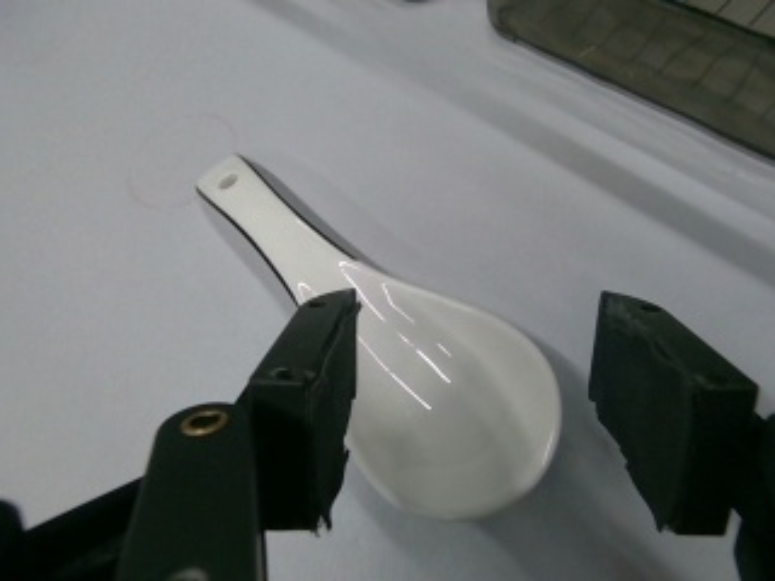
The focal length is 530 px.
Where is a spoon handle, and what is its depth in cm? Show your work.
Pixel: (303, 257)
Opposite edges: (256, 249), (296, 213)
Apparent span = √((296 − 256)² + (249 − 213)²) = 54 px
Real span ≈ 1.5 cm
Distance = focal length × real span / apparent span = 530 × 1.5 / 54 = 14.7 cm
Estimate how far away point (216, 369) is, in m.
0.137
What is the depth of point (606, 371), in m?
0.092
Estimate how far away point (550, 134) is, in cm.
14.9
